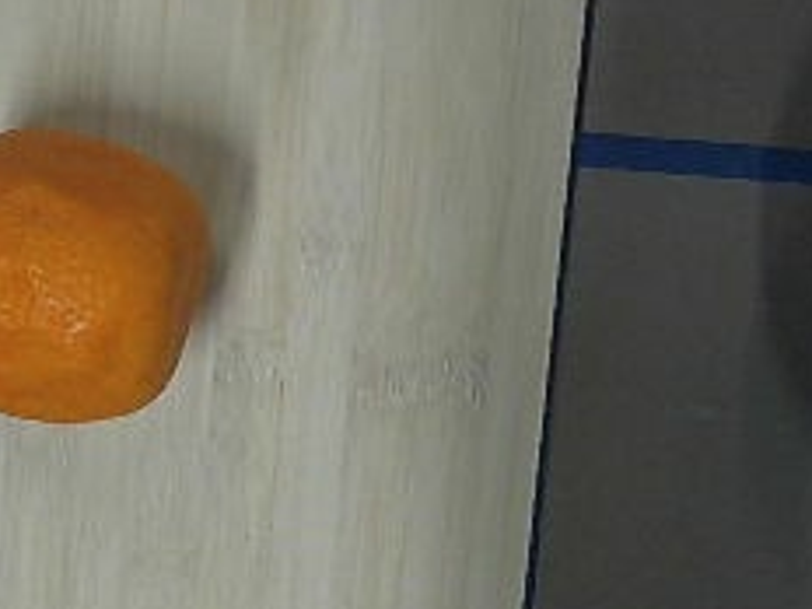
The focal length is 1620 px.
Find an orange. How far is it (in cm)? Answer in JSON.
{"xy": [61, 253], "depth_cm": 38.9}
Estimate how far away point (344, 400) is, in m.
0.46
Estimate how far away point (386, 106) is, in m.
0.45
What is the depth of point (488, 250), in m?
0.45
